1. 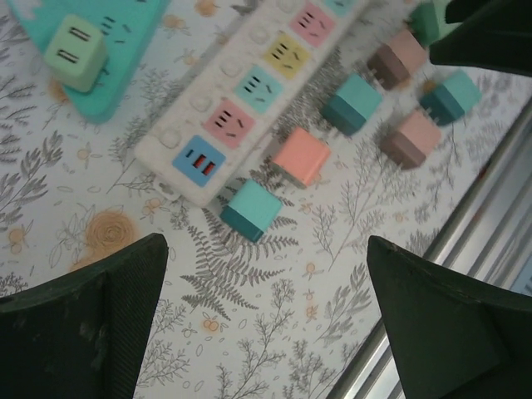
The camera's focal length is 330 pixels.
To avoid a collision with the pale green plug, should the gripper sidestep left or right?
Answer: right
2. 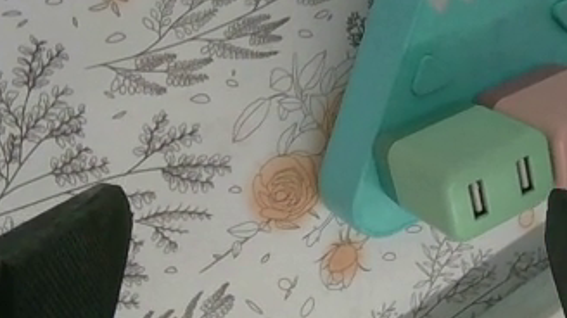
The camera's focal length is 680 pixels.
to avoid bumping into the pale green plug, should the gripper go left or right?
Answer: left
